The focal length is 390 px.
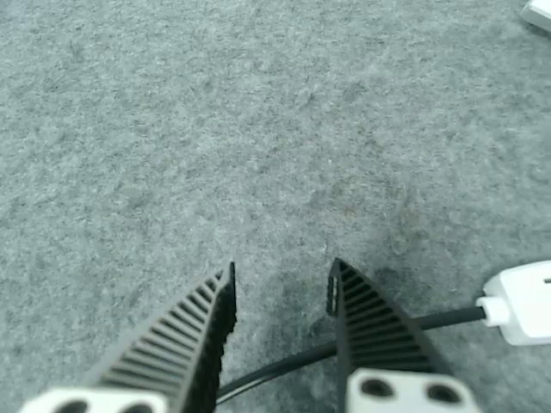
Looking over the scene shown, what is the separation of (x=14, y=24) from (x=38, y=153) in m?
0.151

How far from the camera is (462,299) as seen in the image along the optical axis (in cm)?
17.7

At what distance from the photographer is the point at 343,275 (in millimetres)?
126

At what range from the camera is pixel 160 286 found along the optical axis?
19.1cm

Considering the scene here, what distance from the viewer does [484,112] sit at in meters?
0.230

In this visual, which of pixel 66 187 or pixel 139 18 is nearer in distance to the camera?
pixel 66 187

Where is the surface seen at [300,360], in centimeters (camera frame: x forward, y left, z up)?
(16.4, -1.1, -6.5)

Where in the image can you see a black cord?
[430,321]

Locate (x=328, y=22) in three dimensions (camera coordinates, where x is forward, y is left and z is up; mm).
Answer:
(283, -40, 134)

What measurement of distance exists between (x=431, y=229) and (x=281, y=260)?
0.253 ft

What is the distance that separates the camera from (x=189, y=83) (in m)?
0.261

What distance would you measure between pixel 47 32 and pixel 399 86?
0.884 ft

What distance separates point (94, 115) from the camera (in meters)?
0.253

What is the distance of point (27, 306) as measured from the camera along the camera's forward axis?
19.1 cm

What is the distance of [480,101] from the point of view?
0.769 feet

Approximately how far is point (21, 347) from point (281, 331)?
4.81 inches

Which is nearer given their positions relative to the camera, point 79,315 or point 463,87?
point 79,315

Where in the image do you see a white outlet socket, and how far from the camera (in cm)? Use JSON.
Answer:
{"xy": [525, 301], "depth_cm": 14.9}
